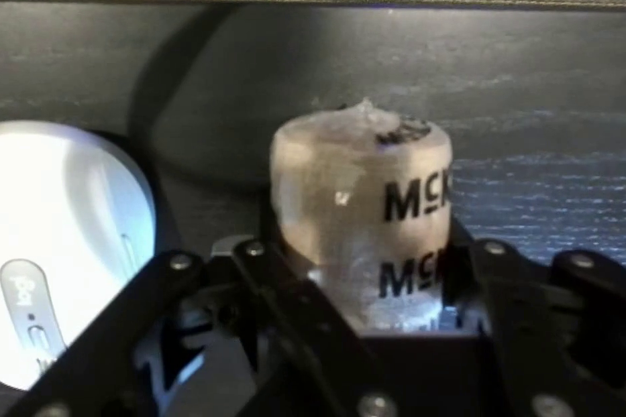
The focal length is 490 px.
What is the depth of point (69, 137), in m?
0.139
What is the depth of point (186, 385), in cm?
18.8
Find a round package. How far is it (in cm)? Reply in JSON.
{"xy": [357, 182], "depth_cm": 12.2}
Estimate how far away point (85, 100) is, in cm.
15.9
